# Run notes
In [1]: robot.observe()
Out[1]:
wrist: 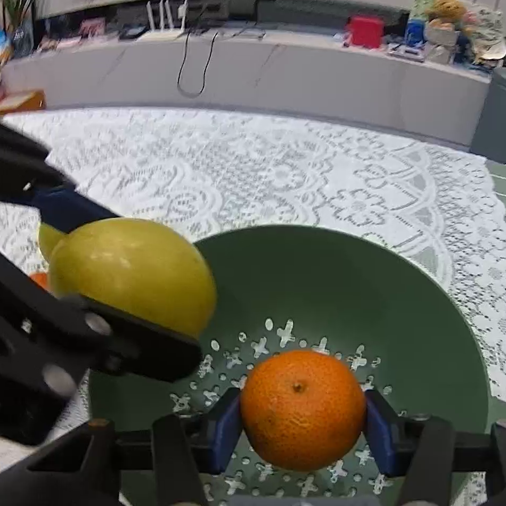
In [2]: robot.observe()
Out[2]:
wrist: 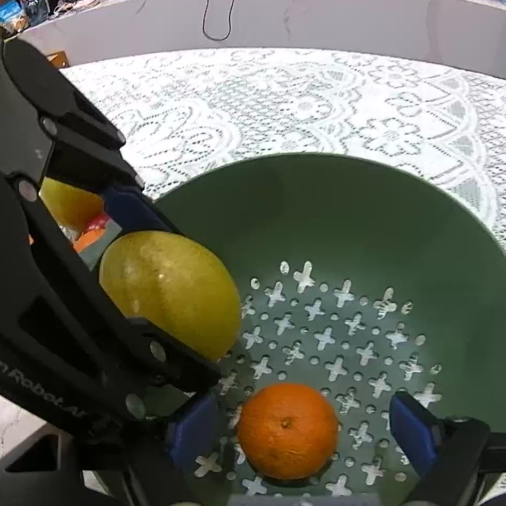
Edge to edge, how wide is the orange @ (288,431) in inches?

1.8 inches

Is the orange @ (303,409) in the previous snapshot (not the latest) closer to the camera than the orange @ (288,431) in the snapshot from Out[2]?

Yes

